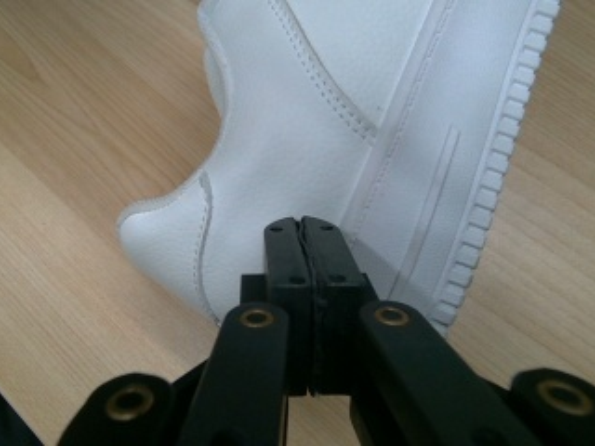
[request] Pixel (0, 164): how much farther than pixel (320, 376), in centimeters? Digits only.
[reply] 12.1
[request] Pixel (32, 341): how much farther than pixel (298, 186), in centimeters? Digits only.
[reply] 5.8
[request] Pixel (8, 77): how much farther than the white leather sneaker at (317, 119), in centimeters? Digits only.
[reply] 9.8
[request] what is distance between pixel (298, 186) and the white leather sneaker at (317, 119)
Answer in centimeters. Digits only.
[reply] 2.0
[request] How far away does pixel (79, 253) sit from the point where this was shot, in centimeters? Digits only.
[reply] 19.0
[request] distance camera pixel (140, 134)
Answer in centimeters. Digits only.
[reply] 20.5
